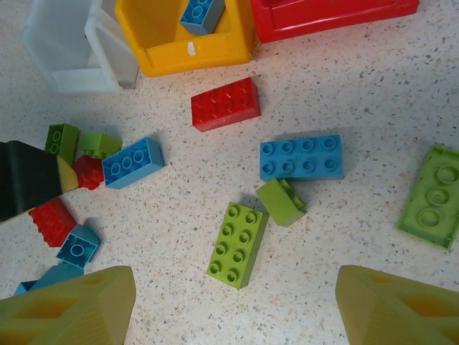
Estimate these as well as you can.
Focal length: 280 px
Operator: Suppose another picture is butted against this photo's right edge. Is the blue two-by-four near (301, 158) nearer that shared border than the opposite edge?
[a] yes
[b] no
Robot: [a] yes
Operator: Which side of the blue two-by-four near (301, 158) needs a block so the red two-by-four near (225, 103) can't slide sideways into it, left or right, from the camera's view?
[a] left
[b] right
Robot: [a] left
